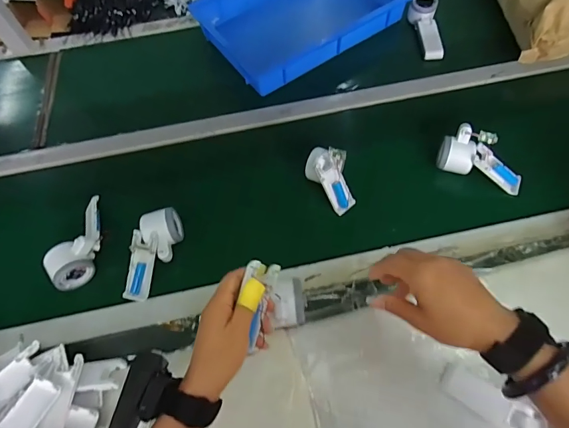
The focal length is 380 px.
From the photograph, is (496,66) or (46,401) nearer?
(46,401)

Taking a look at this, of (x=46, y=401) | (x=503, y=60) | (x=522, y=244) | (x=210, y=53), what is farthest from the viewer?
(x=210, y=53)

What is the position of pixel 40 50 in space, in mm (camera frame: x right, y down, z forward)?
(-566, -383, 895)

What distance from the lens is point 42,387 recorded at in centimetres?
52.0

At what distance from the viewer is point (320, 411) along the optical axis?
0.528m

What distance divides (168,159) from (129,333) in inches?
13.83

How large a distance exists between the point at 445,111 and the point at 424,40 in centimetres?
19.9

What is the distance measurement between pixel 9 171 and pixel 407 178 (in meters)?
0.778

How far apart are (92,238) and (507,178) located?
688mm

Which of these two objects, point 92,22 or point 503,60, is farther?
point 92,22

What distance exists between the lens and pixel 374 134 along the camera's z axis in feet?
2.491

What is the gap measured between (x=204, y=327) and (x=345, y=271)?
0.862 feet

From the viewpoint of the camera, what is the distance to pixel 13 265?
0.770m

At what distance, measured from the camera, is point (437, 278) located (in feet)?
1.115

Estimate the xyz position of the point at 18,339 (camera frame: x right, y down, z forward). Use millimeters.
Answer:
(-395, 186, 598)

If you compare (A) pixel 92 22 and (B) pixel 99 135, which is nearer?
(B) pixel 99 135

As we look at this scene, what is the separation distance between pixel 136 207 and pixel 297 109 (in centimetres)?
37.9

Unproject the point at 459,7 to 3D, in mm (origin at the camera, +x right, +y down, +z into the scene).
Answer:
(419, -492, 870)

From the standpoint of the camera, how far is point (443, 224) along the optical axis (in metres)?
0.699

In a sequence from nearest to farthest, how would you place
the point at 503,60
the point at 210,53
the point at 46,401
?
the point at 46,401
the point at 503,60
the point at 210,53

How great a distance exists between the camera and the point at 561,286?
55.4 cm

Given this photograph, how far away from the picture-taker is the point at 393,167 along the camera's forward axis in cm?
75.1

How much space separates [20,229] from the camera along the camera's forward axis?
2.536 ft
